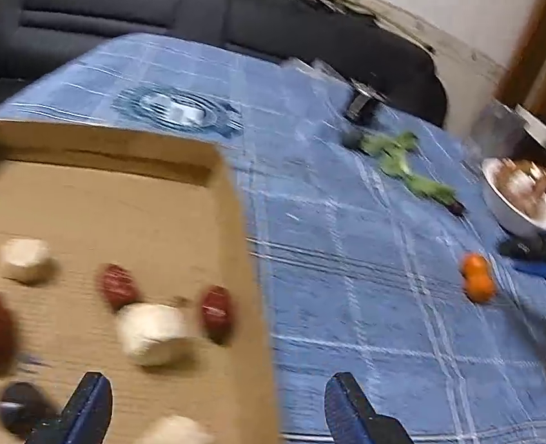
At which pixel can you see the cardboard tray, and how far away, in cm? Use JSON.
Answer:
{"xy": [247, 241], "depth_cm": 23.8}

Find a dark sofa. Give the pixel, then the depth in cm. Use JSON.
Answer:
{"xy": [106, 13], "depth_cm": 120.5}

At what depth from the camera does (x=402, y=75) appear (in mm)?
1377

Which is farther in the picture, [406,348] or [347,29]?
[347,29]

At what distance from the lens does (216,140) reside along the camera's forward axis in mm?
417

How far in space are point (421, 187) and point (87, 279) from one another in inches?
16.23

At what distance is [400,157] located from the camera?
1.827ft

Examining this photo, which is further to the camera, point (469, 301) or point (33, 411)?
point (469, 301)

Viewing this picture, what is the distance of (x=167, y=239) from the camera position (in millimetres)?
266

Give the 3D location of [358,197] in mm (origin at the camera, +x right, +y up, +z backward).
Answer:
(92, 28, -420)

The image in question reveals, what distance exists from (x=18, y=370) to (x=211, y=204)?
0.641ft

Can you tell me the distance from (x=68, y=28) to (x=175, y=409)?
1.491 m

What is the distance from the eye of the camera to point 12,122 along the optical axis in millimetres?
262

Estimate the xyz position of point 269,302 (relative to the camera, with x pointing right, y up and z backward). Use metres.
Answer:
(-0.002, -0.053, -0.258)

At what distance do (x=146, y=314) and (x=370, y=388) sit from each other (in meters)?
0.147

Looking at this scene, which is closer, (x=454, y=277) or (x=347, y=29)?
(x=454, y=277)

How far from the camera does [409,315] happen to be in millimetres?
300

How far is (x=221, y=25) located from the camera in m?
1.268

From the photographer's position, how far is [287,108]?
0.569 metres
